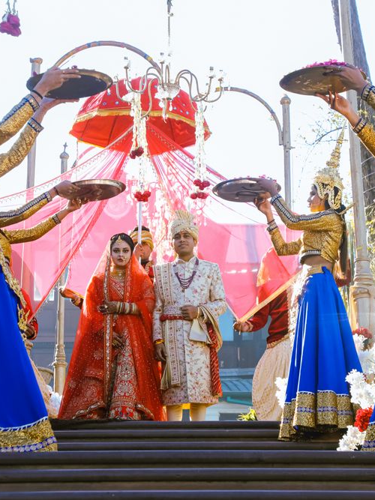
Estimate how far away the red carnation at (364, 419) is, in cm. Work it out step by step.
Edge pixels: (369, 407), (361, 432)
Physical size ≈ 15.8 cm
Size in the image = √((369 − 361)² + (432 − 407)²) = 26 px
Focal length ≈ 950 px
Distance = focal length × physical size / size in the image = 950 × 15.8 / 26 = 577.3 cm
